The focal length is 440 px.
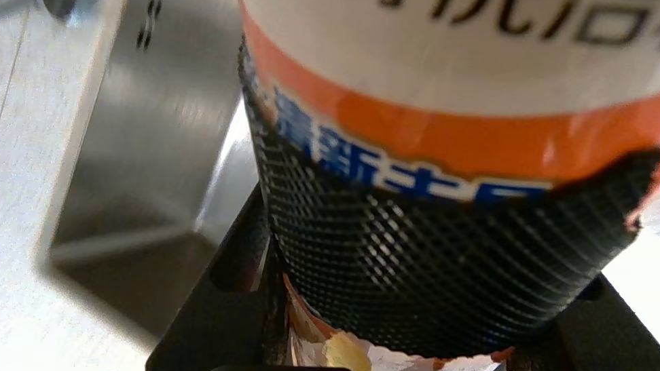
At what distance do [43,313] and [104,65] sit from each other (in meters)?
0.236

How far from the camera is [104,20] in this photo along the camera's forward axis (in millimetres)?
398

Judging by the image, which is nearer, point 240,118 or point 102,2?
point 102,2

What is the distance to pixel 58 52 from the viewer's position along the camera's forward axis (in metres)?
0.412

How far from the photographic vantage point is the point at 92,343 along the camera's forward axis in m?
0.400

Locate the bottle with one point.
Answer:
(470, 69)

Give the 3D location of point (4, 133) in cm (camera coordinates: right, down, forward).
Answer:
(-31.2, -5.0, 43.5)

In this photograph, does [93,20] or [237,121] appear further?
[237,121]

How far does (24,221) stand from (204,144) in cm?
21.2

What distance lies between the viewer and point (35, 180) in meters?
0.425

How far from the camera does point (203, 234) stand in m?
0.629

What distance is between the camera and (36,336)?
420 millimetres

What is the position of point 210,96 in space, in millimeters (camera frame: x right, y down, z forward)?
(-146, -109, 547)

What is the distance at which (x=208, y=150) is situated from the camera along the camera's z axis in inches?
23.12

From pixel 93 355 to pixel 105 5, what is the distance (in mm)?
310

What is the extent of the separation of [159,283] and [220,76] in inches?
9.91

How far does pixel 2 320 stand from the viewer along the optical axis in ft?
1.423
